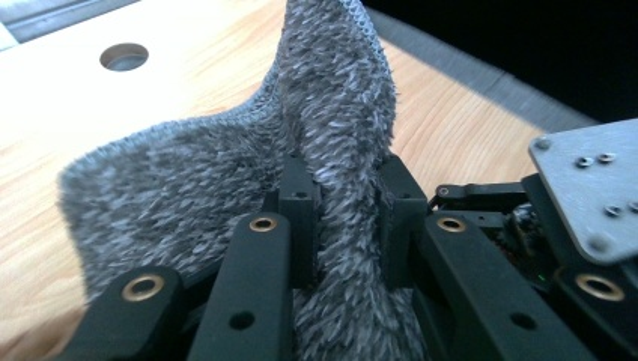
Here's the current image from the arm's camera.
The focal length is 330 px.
how about the spot at pixel (631, 158), is it farther than 0.07 meters from the camera
Write 1 for yes and 0 for no.
1
By what amount is the spot at pixel (545, 146) deeper than the spot at pixel (382, 239)?
0.042 meters
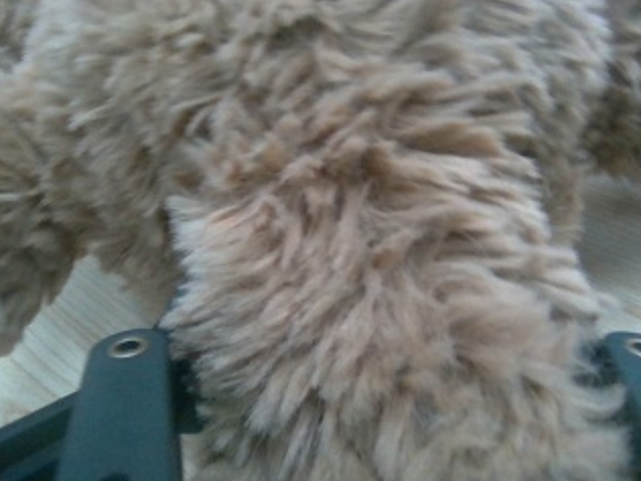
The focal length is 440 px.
how about the spot at pixel (461, 289), is it farther than 0.1 meters from the camera
Write 1 for yes and 0 for no.
0
